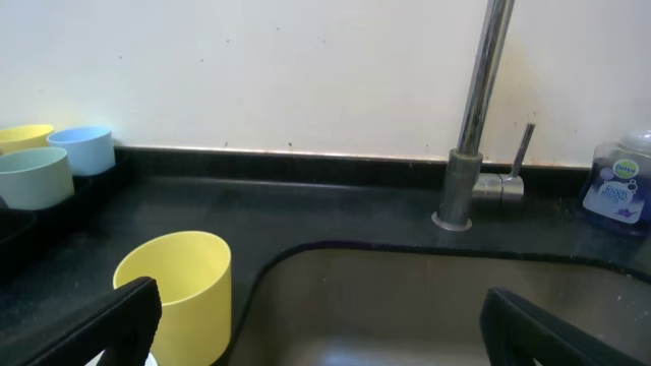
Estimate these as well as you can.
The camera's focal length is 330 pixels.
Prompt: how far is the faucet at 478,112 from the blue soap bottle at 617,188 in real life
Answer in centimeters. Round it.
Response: 20cm

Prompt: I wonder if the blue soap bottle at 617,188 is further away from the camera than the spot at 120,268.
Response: yep

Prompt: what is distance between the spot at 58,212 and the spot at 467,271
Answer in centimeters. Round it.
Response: 45cm

